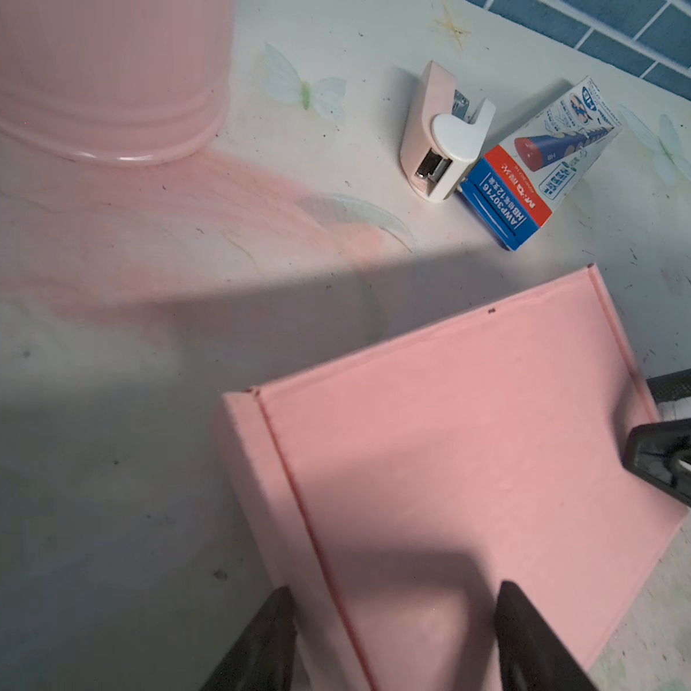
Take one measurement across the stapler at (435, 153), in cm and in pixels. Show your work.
True span: about 5.9 cm
Opposite edges: (420, 195), (459, 91)
Apparent span = sqrt((459 - 420)^2 + (195 - 91)^2) = 111 px
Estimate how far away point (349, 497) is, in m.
0.089
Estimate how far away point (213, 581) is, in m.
0.113
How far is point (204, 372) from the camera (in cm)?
12.9
